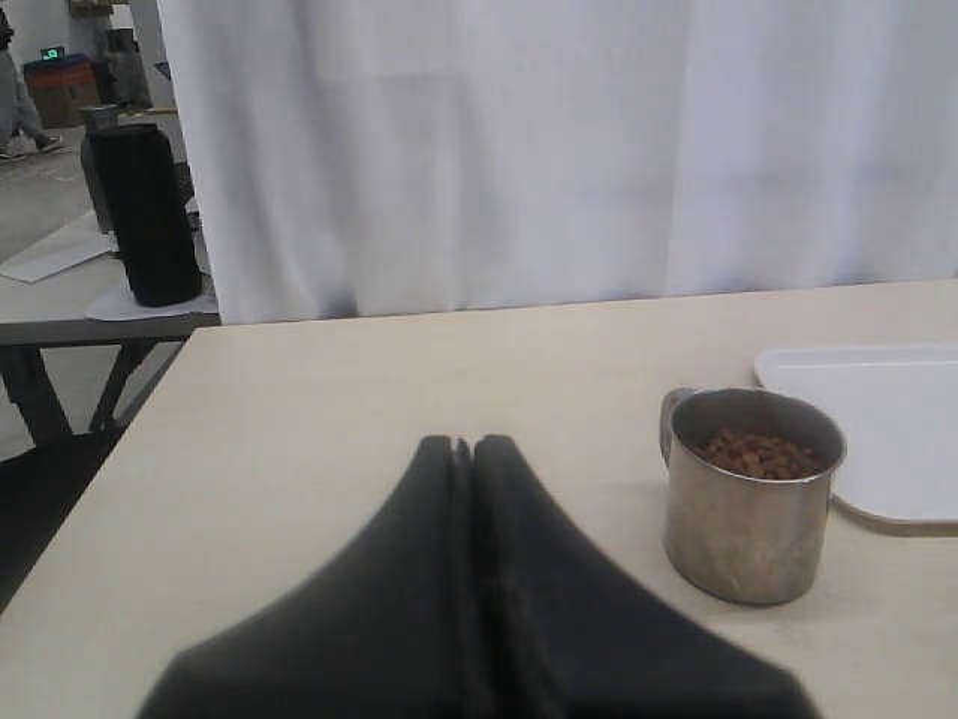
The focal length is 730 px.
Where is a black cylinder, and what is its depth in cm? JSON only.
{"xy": [148, 210], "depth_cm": 74.4}
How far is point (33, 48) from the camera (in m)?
4.494
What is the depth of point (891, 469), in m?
0.454
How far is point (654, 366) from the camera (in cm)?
58.7
